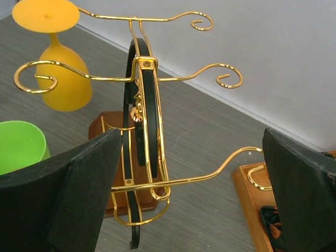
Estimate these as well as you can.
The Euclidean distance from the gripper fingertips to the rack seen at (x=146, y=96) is 104 millimeters.
